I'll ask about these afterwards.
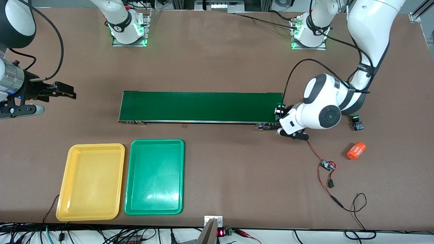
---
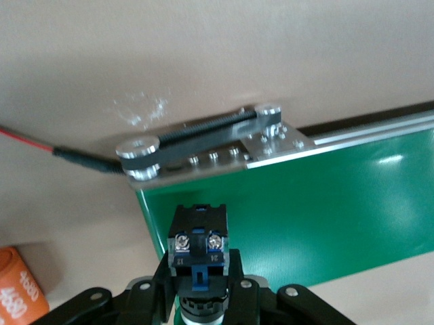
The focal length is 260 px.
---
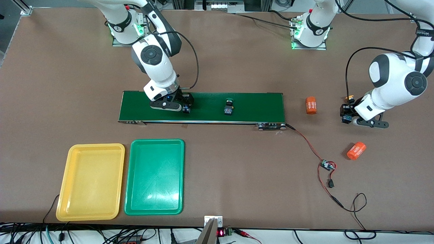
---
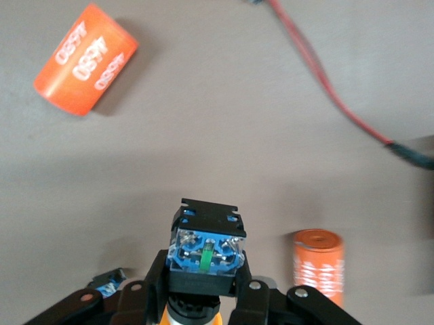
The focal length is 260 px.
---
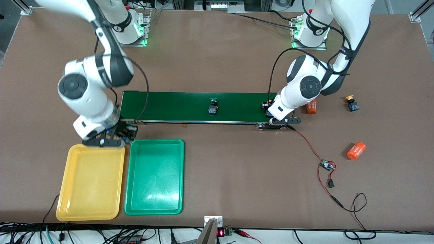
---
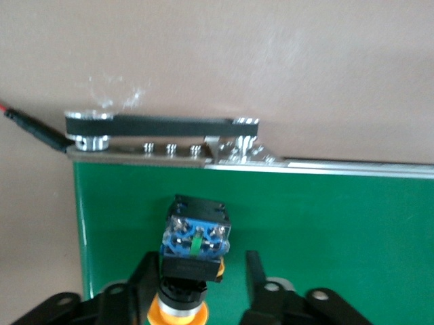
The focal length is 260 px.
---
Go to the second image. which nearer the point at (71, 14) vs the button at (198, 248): The button at (198, 248)
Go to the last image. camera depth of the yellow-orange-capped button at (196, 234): 0.131 meters
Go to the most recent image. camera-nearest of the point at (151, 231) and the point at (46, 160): The point at (151, 231)
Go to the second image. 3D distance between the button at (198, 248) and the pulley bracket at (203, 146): 0.074 meters
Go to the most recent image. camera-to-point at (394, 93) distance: 0.237 meters
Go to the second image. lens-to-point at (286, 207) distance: 0.207 meters
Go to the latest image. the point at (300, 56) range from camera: 0.216 meters
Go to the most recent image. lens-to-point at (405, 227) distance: 0.196 meters
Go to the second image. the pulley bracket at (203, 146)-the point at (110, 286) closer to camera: The pulley bracket at (203, 146)
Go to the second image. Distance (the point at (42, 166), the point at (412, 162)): 0.309 meters
